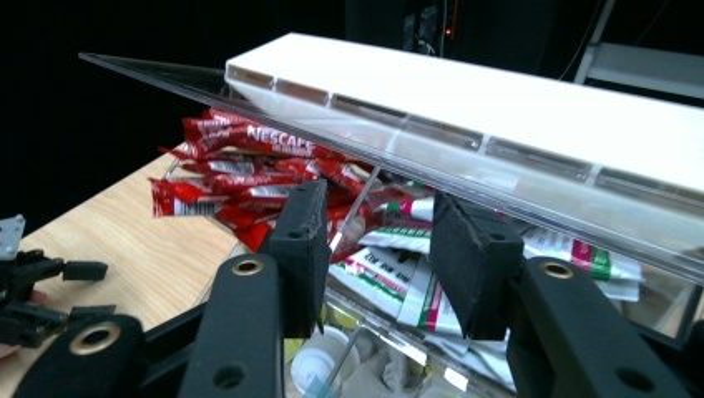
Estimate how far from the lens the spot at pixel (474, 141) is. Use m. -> ~0.154 m
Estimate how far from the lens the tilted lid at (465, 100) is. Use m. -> ~0.175 m
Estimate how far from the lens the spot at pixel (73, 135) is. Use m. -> ~0.967 m
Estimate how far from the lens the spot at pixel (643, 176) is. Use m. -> ~0.114 m
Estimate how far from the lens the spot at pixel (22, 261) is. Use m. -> ~0.374 m
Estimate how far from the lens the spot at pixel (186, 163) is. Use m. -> ~0.207 m
